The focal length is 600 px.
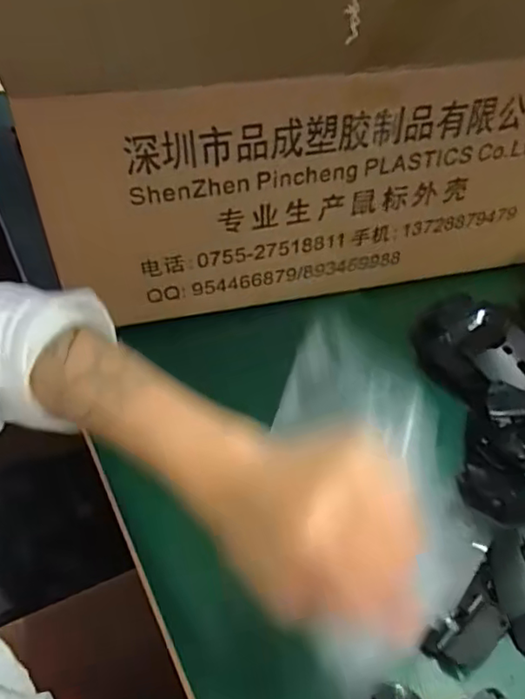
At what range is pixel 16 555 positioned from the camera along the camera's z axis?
1.02 meters

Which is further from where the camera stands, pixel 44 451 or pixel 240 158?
pixel 44 451

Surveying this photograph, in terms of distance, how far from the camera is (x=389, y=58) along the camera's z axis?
459 mm

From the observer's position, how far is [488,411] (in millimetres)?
482

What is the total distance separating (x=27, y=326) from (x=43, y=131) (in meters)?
0.14

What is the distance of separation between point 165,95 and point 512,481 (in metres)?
0.37

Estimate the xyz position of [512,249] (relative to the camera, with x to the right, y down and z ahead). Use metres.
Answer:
(0.261, -0.101, 0.632)

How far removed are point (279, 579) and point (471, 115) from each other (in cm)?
43.3

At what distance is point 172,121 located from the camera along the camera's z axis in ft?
1.49

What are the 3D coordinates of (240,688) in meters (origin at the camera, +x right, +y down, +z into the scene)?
(-0.014, 0.224, 0.370)

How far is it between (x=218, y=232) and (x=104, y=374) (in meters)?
0.22

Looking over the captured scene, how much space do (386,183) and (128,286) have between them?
24.3cm

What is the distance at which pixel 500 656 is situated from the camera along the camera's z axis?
1.173 feet

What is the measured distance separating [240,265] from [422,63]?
213 millimetres

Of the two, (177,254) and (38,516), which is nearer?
(177,254)

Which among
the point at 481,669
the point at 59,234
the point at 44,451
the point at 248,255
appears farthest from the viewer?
the point at 44,451

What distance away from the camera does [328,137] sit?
49.7 centimetres

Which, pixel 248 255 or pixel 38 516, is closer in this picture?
pixel 248 255

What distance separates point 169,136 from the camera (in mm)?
462

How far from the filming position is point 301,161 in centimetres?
50.4

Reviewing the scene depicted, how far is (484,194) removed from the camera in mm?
579

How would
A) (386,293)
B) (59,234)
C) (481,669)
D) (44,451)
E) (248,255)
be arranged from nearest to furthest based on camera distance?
(481,669) < (59,234) < (248,255) < (386,293) < (44,451)

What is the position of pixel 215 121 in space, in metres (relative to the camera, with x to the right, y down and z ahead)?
(-0.033, -0.164, 0.462)
